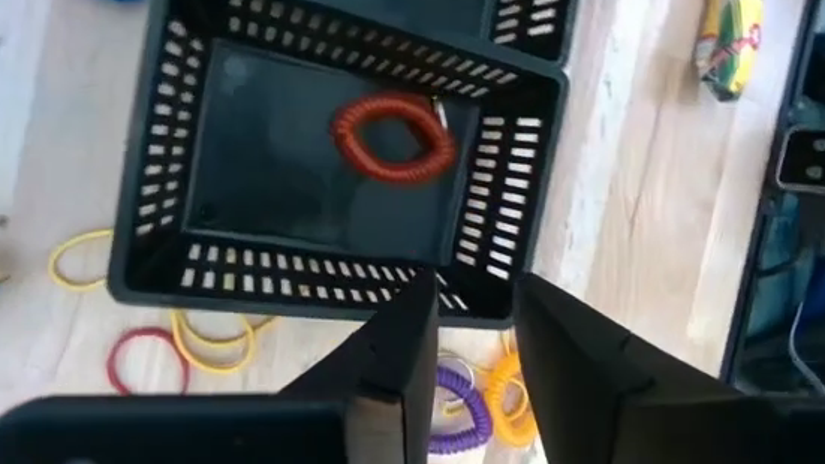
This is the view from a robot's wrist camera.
Looking down the gripper's axis, the fingertips are behind the black basket located at (186, 168) by 3.7 inches.
Relative to the end effector, the black basket located at (186, 168) falls on the left.
